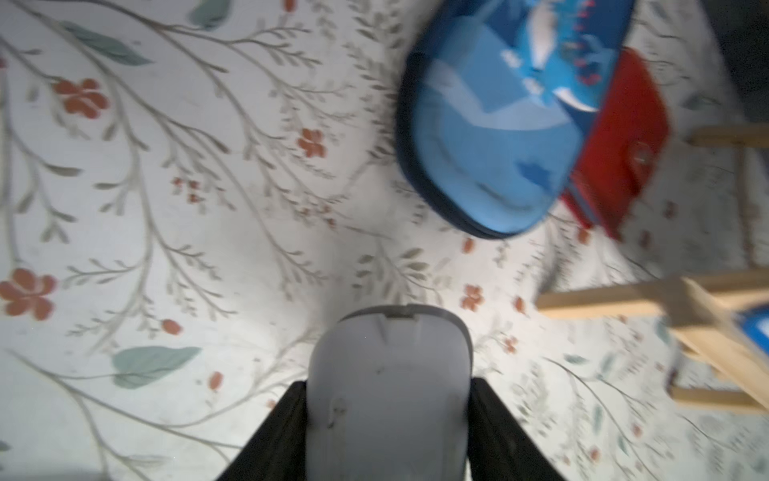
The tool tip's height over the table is 56 mm.
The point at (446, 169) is 30 mm above the table.
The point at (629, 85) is 18 mm above the table.
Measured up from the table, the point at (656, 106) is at 18 mm.
